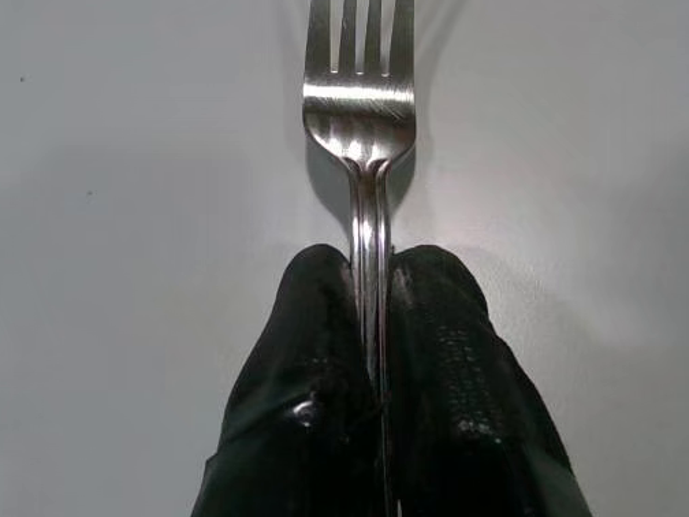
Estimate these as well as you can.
How far from the camera would you say point x=327, y=78 is? Report lengths in centimeters. Number only.
Answer: 11.3
Locate a fork with one point.
Answer: x=360, y=114
